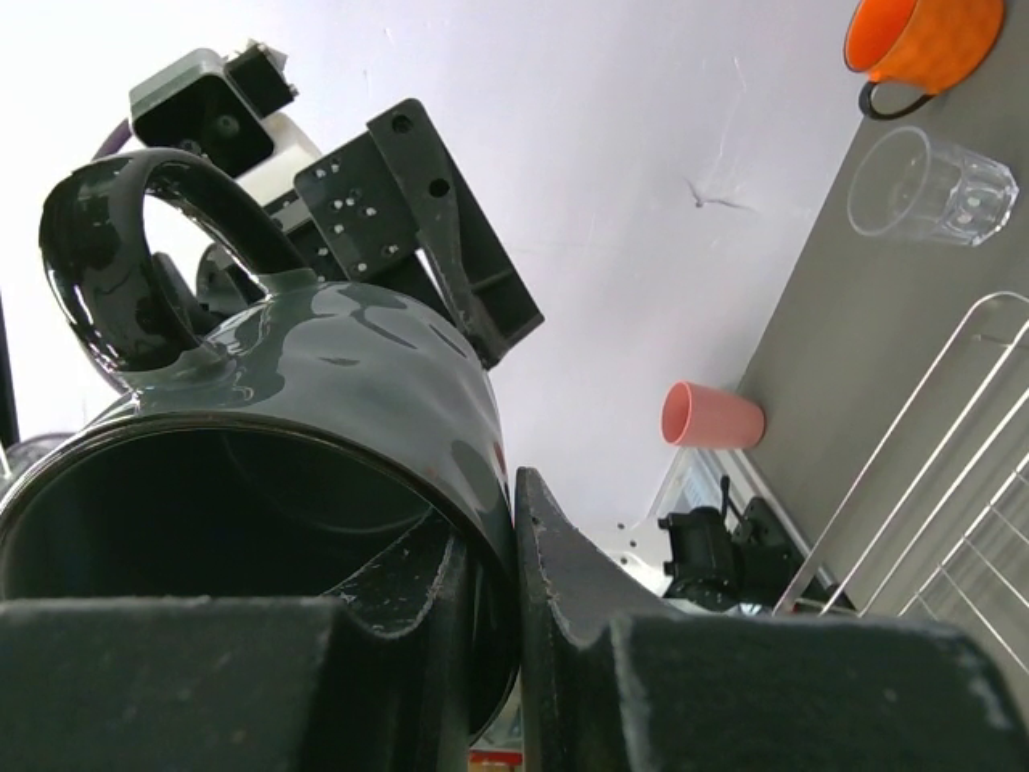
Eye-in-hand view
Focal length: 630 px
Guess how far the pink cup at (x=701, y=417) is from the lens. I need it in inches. 28.6 inches
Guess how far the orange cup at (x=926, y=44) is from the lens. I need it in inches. 20.3 inches
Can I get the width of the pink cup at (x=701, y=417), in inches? 2.8 inches
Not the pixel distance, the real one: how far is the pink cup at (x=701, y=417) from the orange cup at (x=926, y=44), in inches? 15.8 inches
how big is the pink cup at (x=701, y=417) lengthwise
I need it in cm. 11.9 centimeters
